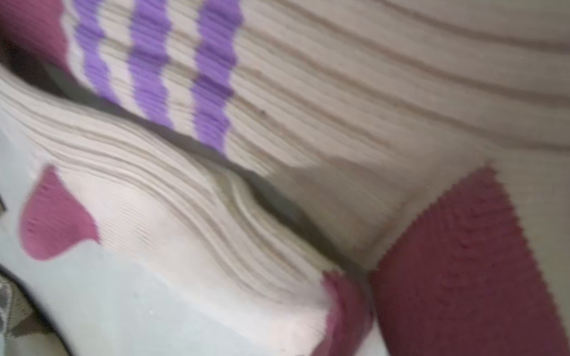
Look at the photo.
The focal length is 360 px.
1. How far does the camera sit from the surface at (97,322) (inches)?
Somewhere near 8.7 in.
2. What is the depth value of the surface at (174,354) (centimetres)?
18.6 cm or so.
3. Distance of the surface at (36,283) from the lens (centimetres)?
Roughly 24.6 cm from the viewpoint.
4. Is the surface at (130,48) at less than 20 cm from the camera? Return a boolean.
true
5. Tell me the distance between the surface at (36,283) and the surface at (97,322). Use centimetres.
About 5.7 cm apart.
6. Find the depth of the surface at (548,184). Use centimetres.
It's 7.1 cm away.
